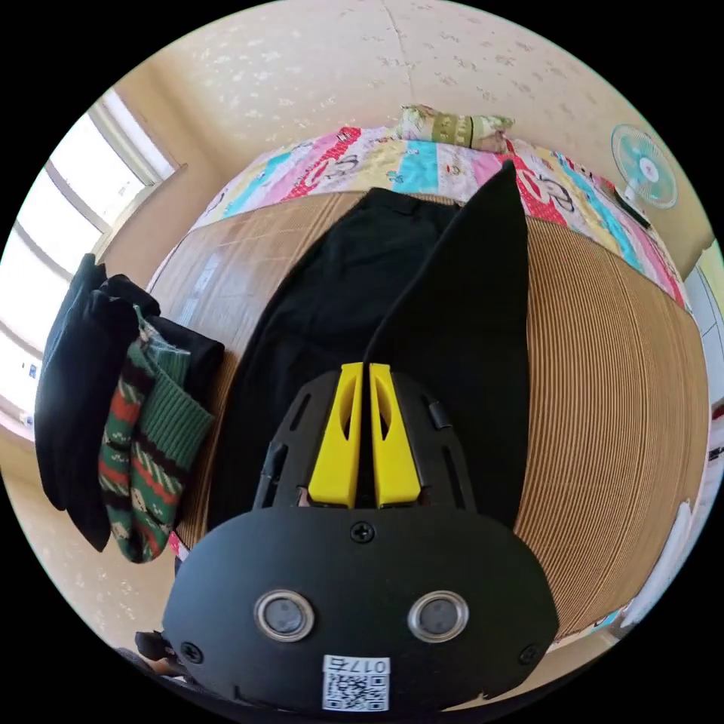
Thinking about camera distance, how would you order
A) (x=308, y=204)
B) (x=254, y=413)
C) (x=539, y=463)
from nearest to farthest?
(x=539, y=463), (x=254, y=413), (x=308, y=204)

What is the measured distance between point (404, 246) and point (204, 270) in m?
0.539

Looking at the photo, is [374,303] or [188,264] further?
[188,264]

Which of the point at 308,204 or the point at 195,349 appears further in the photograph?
the point at 308,204

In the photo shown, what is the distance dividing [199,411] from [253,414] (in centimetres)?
9.5

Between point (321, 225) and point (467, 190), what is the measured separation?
37.0cm

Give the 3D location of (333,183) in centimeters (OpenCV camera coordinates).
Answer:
(-8.6, -52.1, 45.5)

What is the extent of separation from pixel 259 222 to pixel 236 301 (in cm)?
28.2

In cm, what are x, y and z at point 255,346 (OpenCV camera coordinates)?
(-16.8, -3.7, 30.1)

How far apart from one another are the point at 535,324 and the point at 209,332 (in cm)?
57.7

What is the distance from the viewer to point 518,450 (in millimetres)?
201

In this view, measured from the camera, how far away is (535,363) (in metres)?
0.233

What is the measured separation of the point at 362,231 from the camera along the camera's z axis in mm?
336

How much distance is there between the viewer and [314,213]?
1.349 ft

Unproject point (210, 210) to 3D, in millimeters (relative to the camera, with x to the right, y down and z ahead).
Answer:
(-694, -723, 640)

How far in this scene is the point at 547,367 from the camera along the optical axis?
0.227m

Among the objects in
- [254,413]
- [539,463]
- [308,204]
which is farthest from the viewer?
[308,204]

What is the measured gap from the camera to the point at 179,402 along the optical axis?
236 mm

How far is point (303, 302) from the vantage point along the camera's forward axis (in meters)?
0.308

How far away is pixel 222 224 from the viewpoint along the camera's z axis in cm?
53.1

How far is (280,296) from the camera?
0.323 metres

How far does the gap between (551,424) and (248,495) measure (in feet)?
1.361

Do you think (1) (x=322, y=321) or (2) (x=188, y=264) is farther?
(2) (x=188, y=264)
